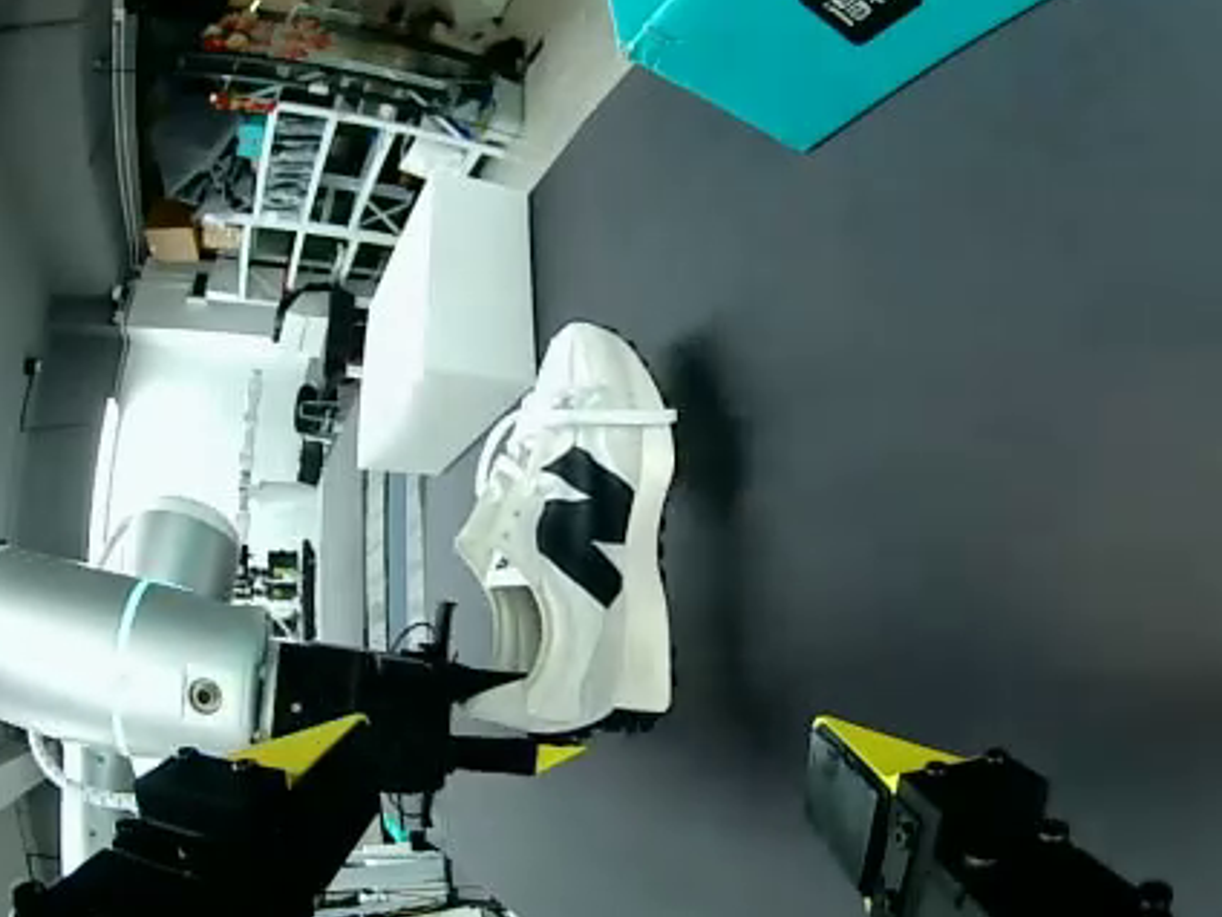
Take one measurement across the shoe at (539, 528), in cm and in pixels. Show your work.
Physical span ~ 12.6 cm
Opposite edges: (465, 527), (658, 531)
Span in pixels = sqrt((658 - 465)**2 + (531 - 527)**2) = 193 px
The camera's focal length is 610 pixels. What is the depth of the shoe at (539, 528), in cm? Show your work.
Depth = focal length * physical span / span in pixels = 610 * 12.6 / 193 = 39.8 cm
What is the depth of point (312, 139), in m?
2.846
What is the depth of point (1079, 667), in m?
0.206
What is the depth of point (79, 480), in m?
3.515
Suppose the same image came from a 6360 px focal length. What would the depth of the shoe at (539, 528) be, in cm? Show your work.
Depth = focal length * physical span / span in pixels = 6360 * 12.6 / 193 = 415.2 cm
